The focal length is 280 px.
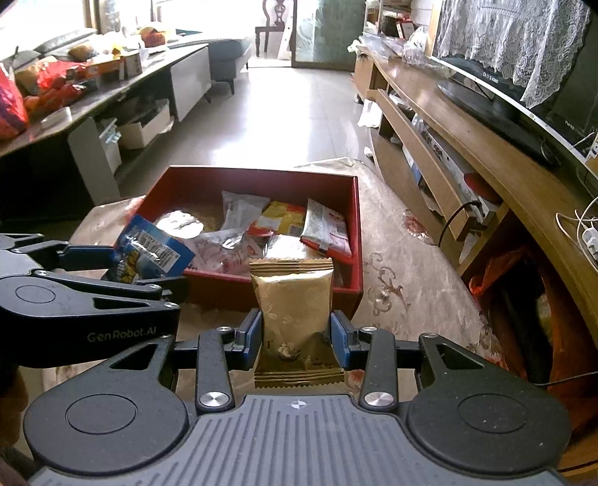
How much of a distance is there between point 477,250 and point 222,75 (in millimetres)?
1692

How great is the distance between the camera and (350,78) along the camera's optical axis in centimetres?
202.7

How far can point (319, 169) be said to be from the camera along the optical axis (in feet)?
1.595

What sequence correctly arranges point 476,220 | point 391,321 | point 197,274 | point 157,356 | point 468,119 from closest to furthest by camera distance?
1. point 157,356
2. point 197,274
3. point 391,321
4. point 476,220
5. point 468,119

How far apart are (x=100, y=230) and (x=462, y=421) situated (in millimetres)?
499

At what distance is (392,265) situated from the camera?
0.352 m

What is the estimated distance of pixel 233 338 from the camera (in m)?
0.099

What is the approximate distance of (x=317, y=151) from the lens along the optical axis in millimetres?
1087

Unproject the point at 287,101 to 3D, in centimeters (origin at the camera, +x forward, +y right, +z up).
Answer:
(150.6, -6.6, 91.1)

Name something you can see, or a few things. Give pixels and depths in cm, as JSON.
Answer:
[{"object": "gold packet", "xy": [293, 299], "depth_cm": 14.1}, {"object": "red-and-white pack", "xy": [325, 228], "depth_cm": 32.1}, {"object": "floral cloth", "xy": [396, 277], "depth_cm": 34.2}, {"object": "yellow pack", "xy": [282, 217], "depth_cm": 35.0}]

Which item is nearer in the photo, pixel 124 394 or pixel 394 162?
pixel 124 394

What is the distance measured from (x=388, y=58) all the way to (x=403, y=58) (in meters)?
0.074

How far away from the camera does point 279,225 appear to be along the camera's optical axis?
34.3 centimetres

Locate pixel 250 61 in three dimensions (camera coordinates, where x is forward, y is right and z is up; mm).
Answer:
(2404, -496, 2021)

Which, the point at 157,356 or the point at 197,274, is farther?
the point at 197,274

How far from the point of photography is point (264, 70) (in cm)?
209.7

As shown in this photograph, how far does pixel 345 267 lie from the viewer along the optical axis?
0.294m

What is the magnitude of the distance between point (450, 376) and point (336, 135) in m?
1.289
